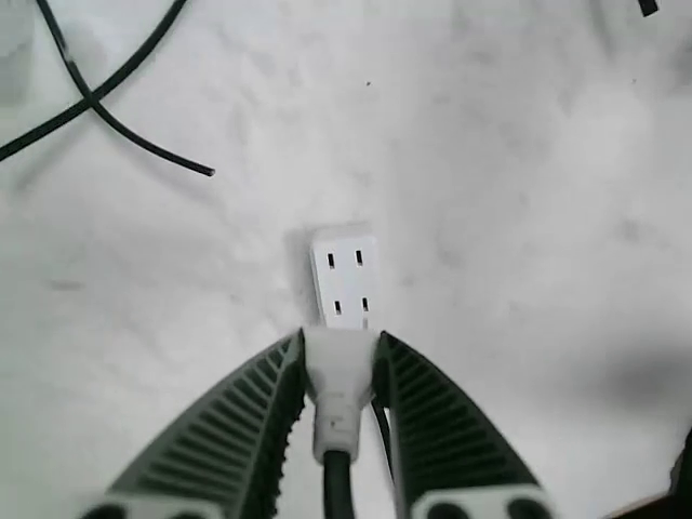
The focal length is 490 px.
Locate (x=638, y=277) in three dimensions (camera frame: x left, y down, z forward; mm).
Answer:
(-140, 10, 228)

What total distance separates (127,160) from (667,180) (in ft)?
0.757

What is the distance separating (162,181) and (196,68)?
0.163ft

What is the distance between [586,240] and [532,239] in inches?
0.95

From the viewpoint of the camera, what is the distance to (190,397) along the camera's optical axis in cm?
25.8

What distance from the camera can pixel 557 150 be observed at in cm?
20.6

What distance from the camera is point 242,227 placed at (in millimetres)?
220

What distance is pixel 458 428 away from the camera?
93 millimetres

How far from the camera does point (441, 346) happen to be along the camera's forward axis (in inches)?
9.58

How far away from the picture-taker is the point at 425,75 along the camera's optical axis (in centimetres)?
19.4

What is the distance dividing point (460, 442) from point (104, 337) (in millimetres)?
206

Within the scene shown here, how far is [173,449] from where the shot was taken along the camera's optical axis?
0.087 meters

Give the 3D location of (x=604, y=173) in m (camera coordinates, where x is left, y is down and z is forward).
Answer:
(-0.114, -0.035, 0.210)

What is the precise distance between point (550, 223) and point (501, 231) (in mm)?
22

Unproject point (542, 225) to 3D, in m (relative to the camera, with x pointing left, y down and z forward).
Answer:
(-0.091, -0.013, 0.219)

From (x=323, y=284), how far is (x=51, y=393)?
0.513ft

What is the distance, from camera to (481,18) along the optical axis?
18.7 centimetres

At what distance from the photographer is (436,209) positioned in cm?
21.6
